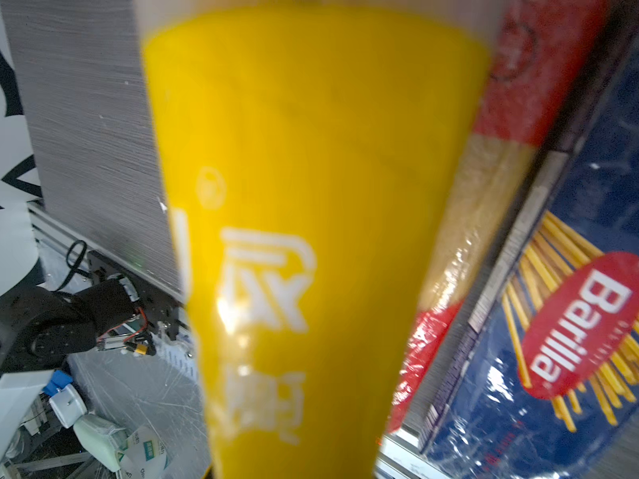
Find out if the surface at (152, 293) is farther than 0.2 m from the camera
yes
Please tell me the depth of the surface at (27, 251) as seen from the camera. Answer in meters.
The camera is 0.470 m from the surface at (27, 251).
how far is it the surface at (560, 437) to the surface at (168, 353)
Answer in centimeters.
Around 42.1 cm.
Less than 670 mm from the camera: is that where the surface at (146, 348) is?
yes
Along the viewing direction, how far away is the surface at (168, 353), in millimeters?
It's roughly 378 mm from the lens.
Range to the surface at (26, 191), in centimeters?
Maybe 44.6 cm.
